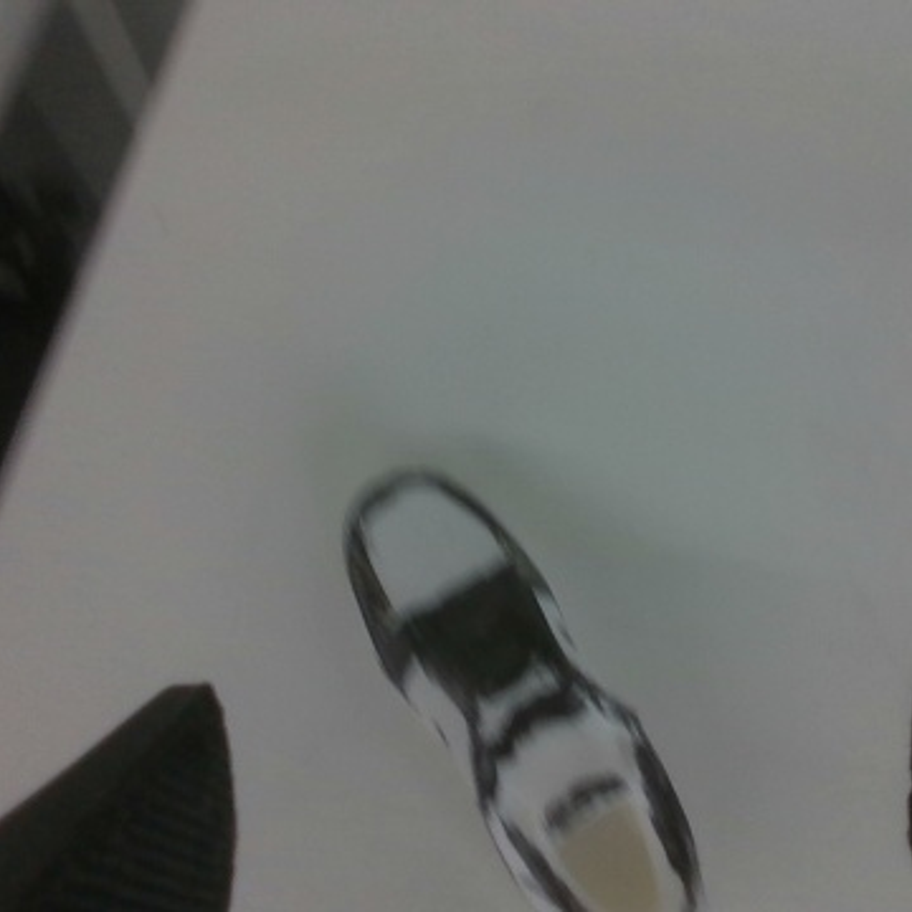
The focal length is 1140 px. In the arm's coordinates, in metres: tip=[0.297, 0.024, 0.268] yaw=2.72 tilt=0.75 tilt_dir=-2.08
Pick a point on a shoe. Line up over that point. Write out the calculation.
Shoe: at (515, 697)
Where the gripper would land: (535, 827)
Gap right in the picture ≈ -0.004 m
Gap up in the picture ≈ 0.032 m
Picture right, in the arm's axes = (cos(yaw), sin(yaw)) = (cos(2.72), sin(2.72)) = (-0.912, 0.409)
Picture up, in the arm's axes = (-sin(yaw), cos(yaw)) = (-0.409, -0.912)
Move = gap right * picture right + gap up * picture up = -0.004 * (-0.912, 0.409) + 0.032 * (-0.409, -0.912) = (-0.009, -0.031) m
Goal = tip + move = (0.297, 0.024) + (-0.009, -0.031) = (0.288, -0.007) m
Distance to move = sqrt((-0.009)^2 + (-0.031)^2) = 0.032 m
Already lined up (within 0.02 m)? 0.032 >= 0.02, so no
